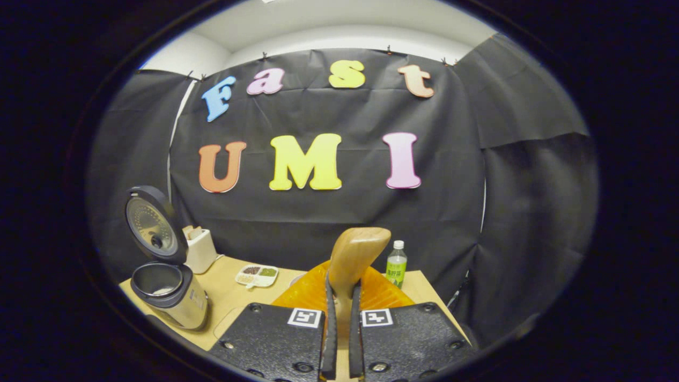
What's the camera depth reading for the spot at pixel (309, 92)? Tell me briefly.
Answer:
Somewhere near 79.8cm.
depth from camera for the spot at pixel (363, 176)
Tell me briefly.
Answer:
Its depth is about 80.1cm.
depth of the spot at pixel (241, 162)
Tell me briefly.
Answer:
Depth: 80.4cm.
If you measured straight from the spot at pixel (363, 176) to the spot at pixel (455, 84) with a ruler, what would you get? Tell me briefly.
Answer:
I'd say 94.5cm.
